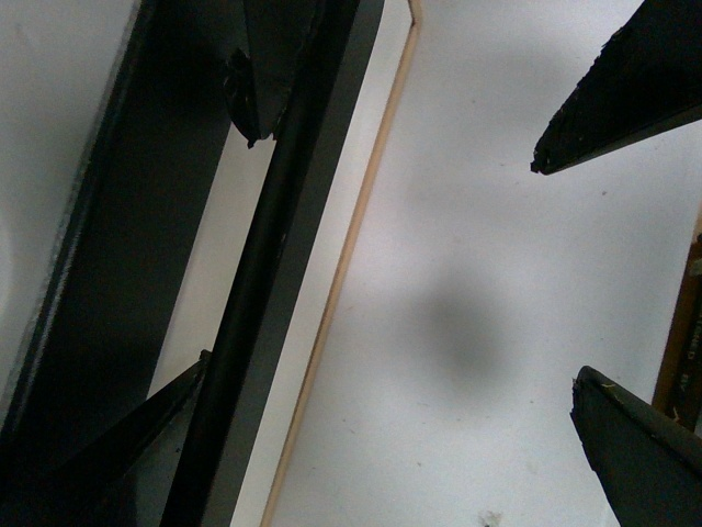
### how much do i slide the jaws over and up or down so they're lined up on the drawer at (203, 276)
Answer in cm. Count right and down as positive.
-5.2, -0.5

### how far ahead along the gripper direction is the drawer at (203, 276)
Answer in cm.
3.1

